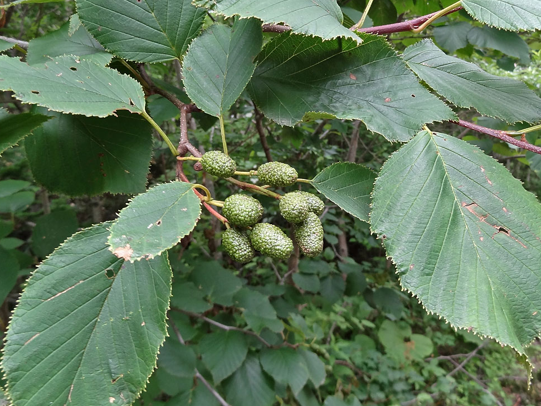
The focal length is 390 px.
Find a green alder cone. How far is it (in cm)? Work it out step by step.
Pixel: (271, 240)
Edge pixels: (252, 229), (291, 253)
Size in pixels = sqrt((291 - 252)^2 + (253 - 229)^2) = 46 px
Real size: about 1.6 cm
Distance = focal length * real size / size in pixels = 390 * 1.6 / 46 = 13.6 cm
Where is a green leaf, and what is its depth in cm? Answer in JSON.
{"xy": [469, 238], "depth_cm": 14.5}
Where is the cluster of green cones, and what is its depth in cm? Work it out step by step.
Pixel: (253, 212)
Edge pixels: (199, 160), (320, 251)
Size in pixels = sqrt((320 - 199)^2 + (251 - 160)^2) = 151 px
Real size: about 5.6 cm
Distance = focal length * real size / size in pixels = 390 * 5.6 / 151 = 14.5 cm
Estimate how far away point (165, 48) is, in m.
0.18
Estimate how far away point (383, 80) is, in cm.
15.9
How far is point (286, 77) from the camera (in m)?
0.17
